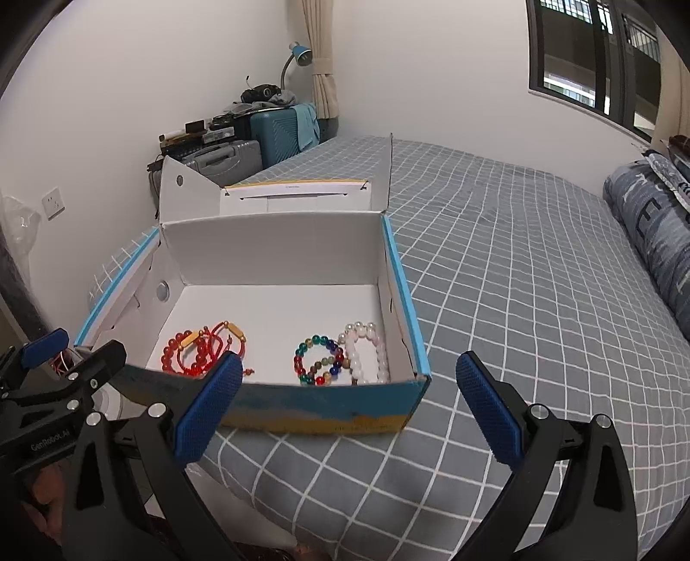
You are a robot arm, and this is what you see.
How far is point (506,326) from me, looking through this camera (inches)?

The range from the camera to point (506,326) is 13.0 in.

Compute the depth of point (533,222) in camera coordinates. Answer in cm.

Measured from the camera, point (533,222) is 64.8 cm away.

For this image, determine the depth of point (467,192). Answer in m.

The estimated depth of point (467,192) from the camera is 0.796 m.

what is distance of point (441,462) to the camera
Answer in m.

From where the picture was taken, point (441,462) is about 0.195 m away.

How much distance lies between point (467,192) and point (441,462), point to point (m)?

The straight-line distance between point (467,192) and point (441,462) is 0.816 m.

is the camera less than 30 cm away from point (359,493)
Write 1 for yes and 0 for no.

1

